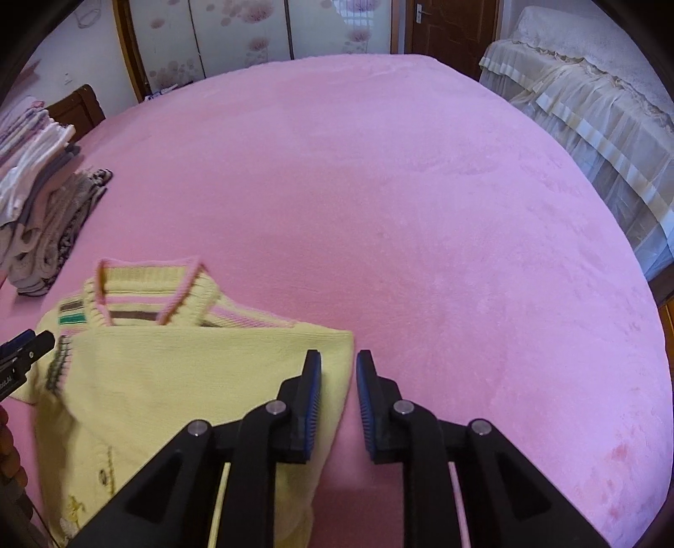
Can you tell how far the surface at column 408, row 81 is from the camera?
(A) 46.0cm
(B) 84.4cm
A
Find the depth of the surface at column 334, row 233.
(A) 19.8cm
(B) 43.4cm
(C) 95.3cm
A
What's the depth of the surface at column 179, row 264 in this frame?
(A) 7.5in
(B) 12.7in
A
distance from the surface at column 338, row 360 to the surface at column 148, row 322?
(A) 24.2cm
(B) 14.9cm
B
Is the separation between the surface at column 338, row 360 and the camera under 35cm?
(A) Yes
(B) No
A
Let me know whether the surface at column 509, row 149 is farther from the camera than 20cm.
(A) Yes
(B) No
A
